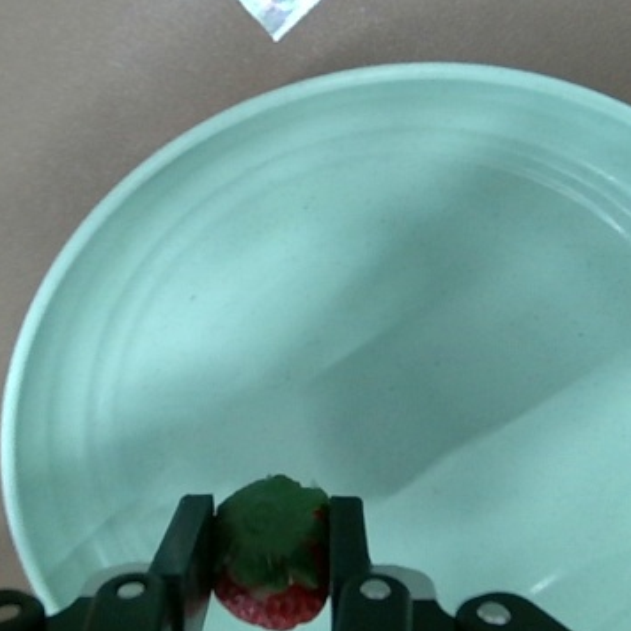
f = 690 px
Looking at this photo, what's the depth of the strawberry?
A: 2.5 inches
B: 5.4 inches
B
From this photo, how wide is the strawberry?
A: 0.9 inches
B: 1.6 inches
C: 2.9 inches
A
